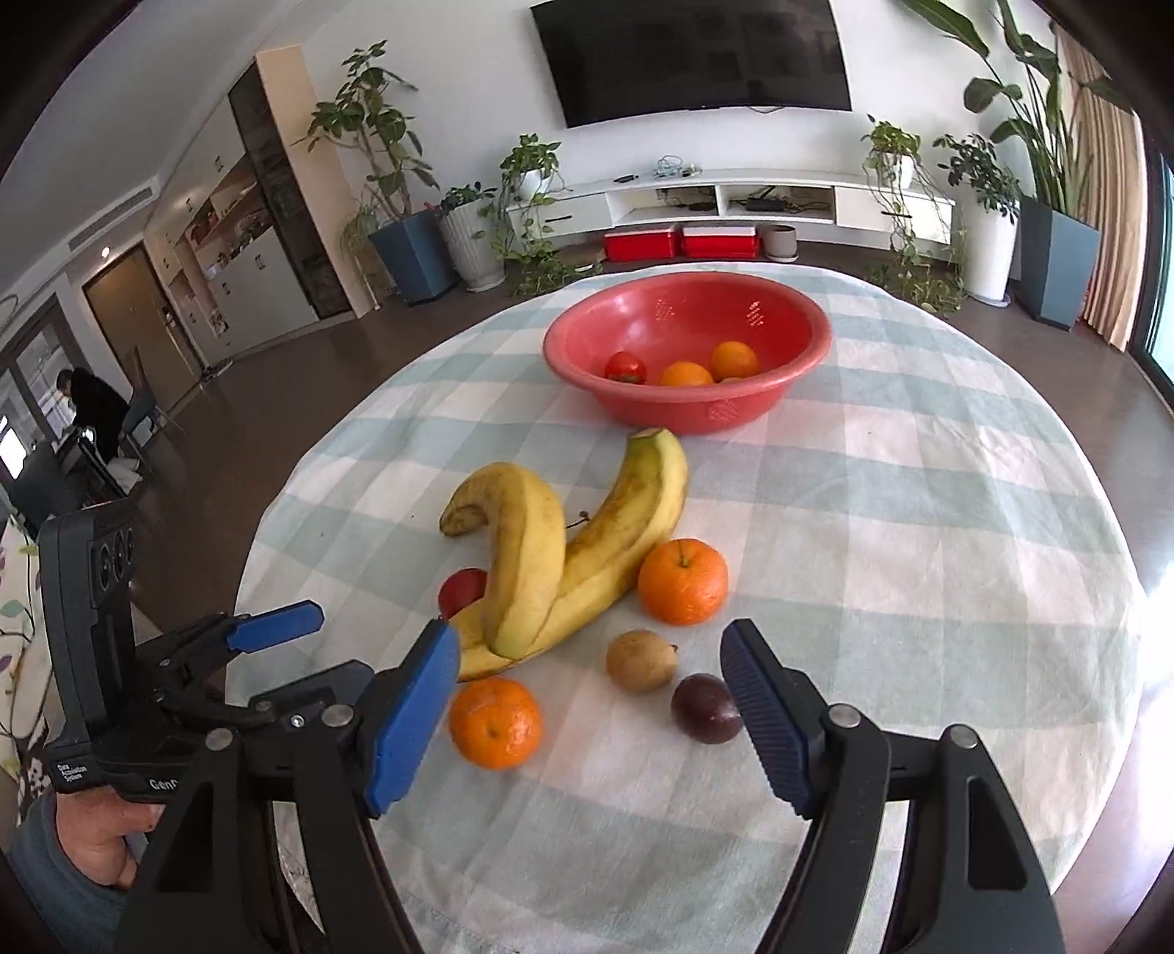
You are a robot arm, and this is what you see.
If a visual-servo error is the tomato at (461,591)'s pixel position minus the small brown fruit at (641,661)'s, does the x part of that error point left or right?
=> left
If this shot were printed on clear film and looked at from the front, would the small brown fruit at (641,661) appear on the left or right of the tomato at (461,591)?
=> right
